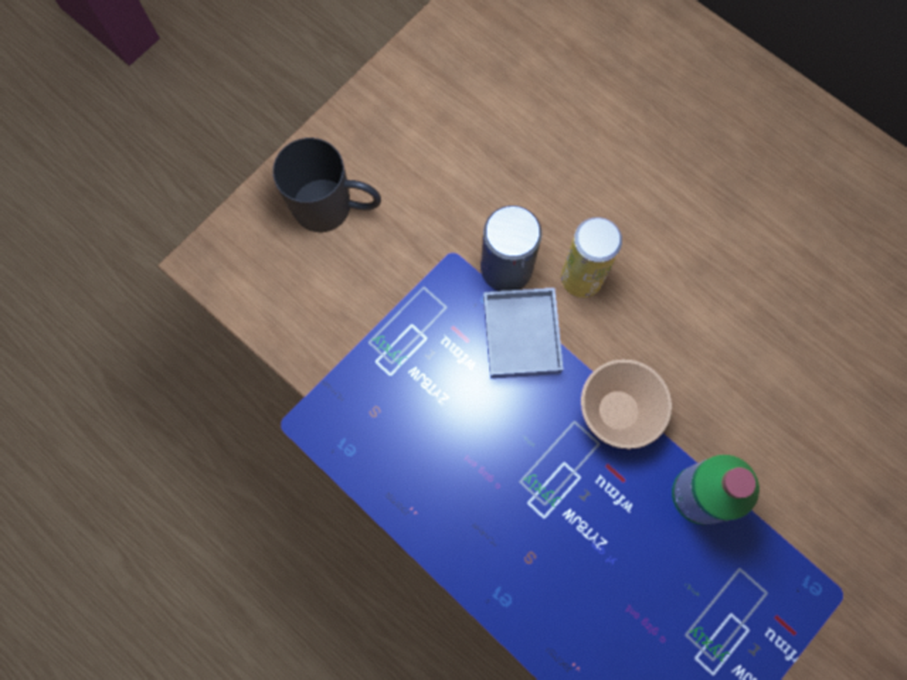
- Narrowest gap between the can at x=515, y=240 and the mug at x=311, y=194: 13.7 centimeters
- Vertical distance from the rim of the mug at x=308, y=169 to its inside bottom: 10.0 centimeters
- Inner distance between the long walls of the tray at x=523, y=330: 8.0 centimeters
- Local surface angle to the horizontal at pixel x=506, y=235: 0 degrees
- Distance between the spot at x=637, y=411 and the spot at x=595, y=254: 20.8 centimeters
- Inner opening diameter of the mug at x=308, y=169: 8.1 centimeters
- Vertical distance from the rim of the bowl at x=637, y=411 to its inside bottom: 4.5 centimeters
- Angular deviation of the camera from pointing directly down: 15 degrees
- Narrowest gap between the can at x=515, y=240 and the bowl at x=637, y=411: 13.9 centimeters
